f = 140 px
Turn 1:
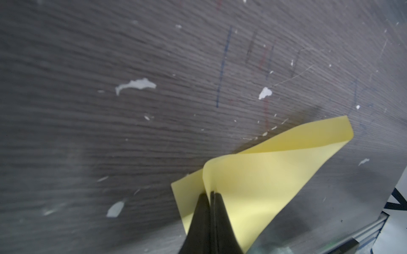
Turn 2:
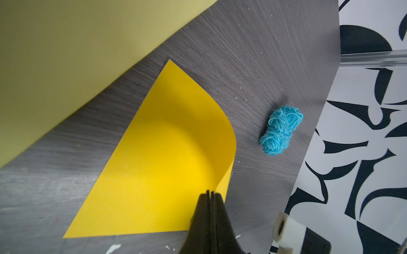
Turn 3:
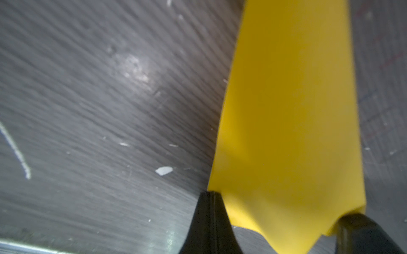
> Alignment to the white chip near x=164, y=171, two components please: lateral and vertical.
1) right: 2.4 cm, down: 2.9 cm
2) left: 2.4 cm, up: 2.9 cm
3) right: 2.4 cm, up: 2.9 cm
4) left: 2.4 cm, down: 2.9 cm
2
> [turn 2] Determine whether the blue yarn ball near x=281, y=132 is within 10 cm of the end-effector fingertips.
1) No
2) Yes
1
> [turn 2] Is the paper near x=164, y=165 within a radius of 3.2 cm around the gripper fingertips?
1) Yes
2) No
2
